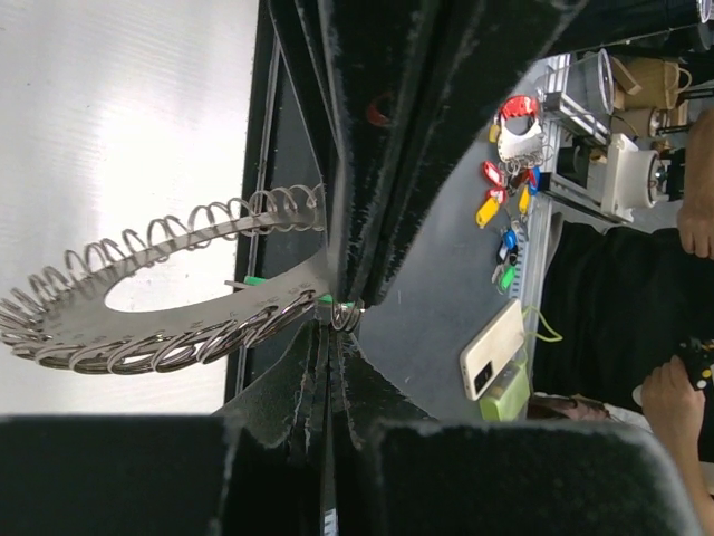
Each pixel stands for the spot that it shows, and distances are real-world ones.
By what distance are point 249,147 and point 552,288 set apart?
83.4 centimetres

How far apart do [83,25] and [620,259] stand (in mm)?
1031

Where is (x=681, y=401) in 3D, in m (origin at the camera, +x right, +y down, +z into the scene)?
(0.514, 0.212, 0.785)

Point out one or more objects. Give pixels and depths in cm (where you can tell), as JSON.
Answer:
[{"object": "keyring", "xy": [78, 324]}, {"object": "phone", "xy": [497, 346], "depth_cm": 70.6}]

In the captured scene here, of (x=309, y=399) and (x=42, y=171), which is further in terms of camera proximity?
(x=42, y=171)

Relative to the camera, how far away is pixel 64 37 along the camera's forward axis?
11.06 inches

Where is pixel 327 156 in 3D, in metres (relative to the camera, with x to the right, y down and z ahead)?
(-0.007, -0.027, 0.118)

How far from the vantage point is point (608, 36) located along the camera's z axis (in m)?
0.645

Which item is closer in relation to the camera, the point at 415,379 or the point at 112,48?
the point at 112,48

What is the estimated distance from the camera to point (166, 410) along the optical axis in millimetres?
352

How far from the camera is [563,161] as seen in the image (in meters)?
0.838

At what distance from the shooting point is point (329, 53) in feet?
0.240

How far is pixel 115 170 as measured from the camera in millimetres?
310

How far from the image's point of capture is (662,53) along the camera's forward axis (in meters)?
3.014

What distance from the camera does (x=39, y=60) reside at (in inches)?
10.74

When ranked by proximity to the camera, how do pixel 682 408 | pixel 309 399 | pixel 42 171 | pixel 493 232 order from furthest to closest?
1. pixel 682 408
2. pixel 493 232
3. pixel 42 171
4. pixel 309 399
